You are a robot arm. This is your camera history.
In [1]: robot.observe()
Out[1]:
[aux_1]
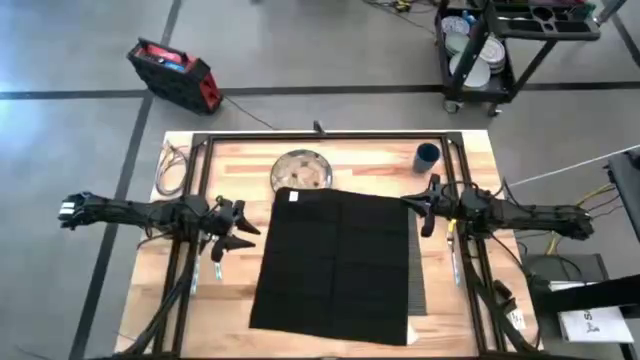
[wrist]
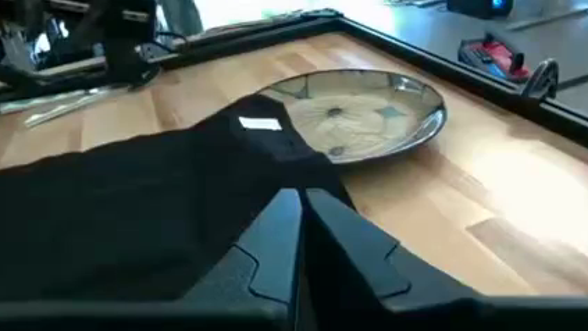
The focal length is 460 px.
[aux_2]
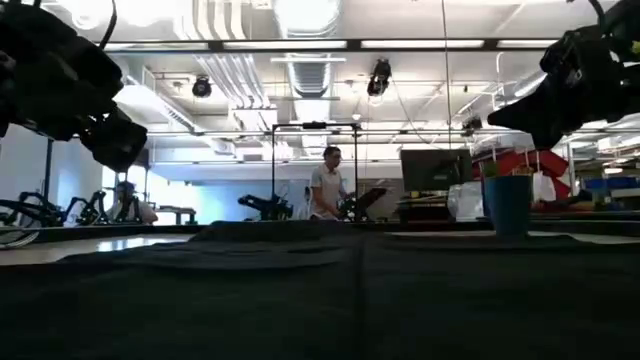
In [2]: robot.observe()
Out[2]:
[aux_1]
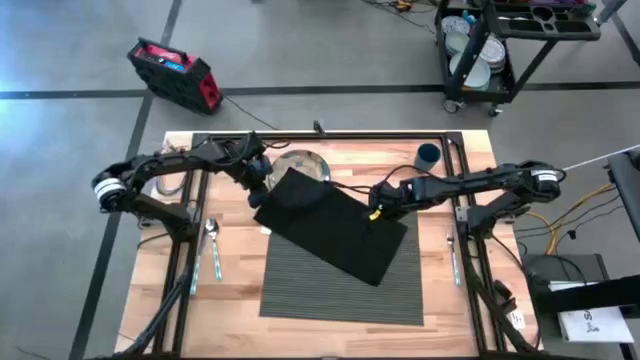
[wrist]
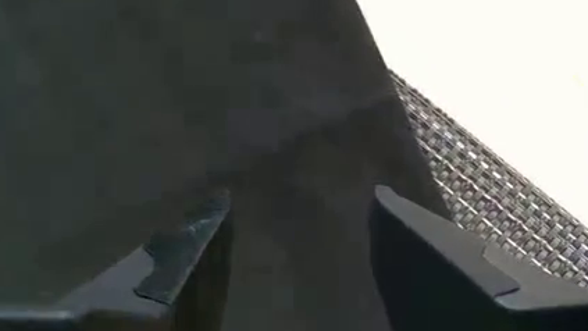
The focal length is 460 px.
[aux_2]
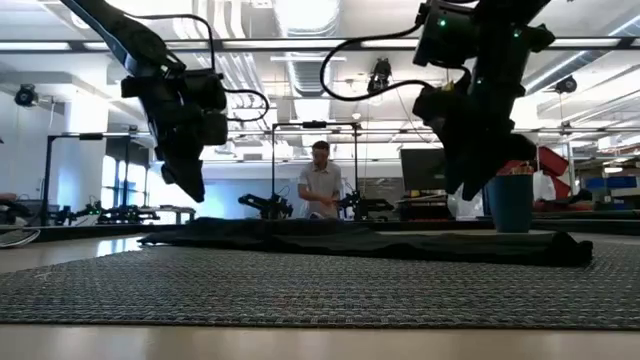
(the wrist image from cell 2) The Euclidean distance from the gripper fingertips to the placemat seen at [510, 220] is 9 centimetres.
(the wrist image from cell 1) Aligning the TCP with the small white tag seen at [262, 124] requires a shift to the left.
